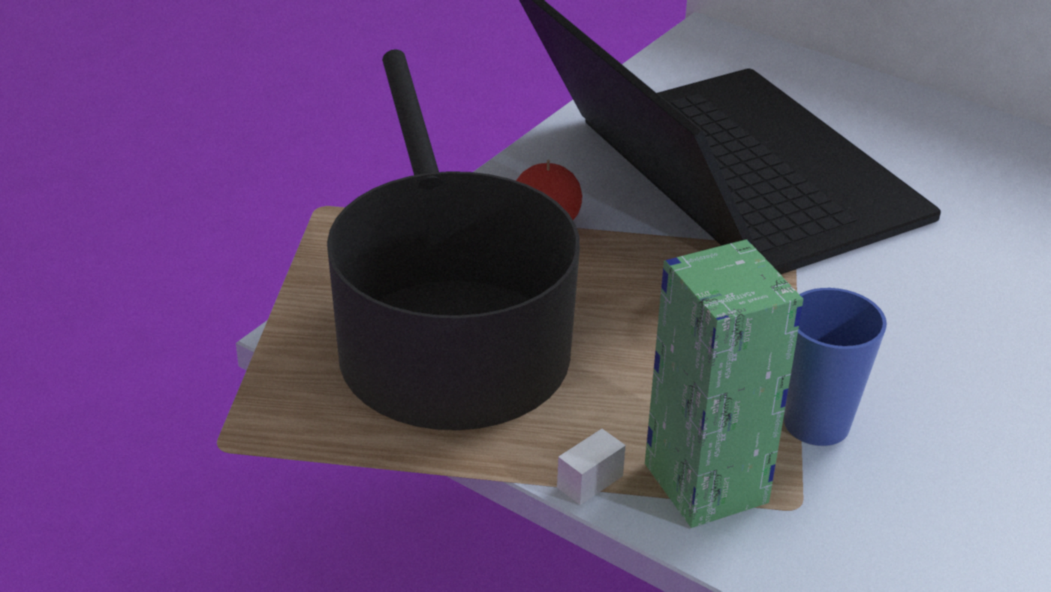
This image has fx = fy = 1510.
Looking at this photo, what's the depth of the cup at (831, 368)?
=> Around 1.12 m.
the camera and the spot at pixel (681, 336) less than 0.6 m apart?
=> No.
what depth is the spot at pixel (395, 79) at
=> Around 1.35 m.
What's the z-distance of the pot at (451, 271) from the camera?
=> Around 1.33 m.
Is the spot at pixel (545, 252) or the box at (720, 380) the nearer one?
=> The box at (720, 380).
